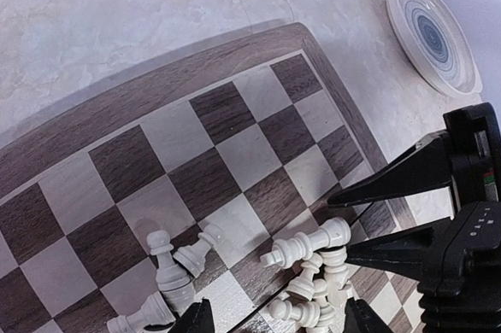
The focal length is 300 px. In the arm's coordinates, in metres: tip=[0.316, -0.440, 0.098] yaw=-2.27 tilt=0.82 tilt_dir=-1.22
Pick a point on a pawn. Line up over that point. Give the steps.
Pawn: pixel (191, 255)
Spot straight below the gripper: (221, 288)
Error right in the picture ~ -0.019 m
Error up in the picture ~ 0.019 m
Picture right, in the arm's axes = (cos(yaw), sin(yaw)) = (cos(-2.27), sin(-2.27)) = (-0.644, -0.765)
Picture up, in the arm's axes = (-sin(yaw), cos(yaw)) = (0.765, -0.644)
Move = error right * picture right + error up * picture up = -0.019 * (-0.644, -0.765) + 0.019 * (0.765, -0.644) = (0.027, 0.002) m
Target = tip + move = (0.316, -0.440) + (0.027, 0.002) = (0.343, -0.438) m
Length of the move = sqrt(0.027**2 + 0.002**2) = 0.027 m
Lined up to begin with (within 0.02 m)? 0.027 >= 0.02, so no
